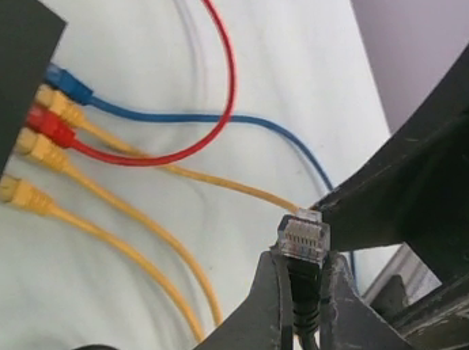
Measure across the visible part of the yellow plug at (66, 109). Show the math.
True size: about 3.0 cm
Opposite edges: (38, 90), (84, 121)
Size in the image = sqrt((84 - 38)^2 + (121 - 90)^2) = 55 px
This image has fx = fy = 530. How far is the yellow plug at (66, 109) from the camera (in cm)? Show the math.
Distance from the camera = focal length * true size / size in the image = 530 * 3.0 / 55 = 28.9 cm
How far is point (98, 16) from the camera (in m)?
0.348
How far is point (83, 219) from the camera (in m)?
0.301
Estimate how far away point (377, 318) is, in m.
0.097
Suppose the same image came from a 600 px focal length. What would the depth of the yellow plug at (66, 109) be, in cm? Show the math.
Distance from the camera = focal length * true size / size in the image = 600 * 3.0 / 55 = 32.7 cm
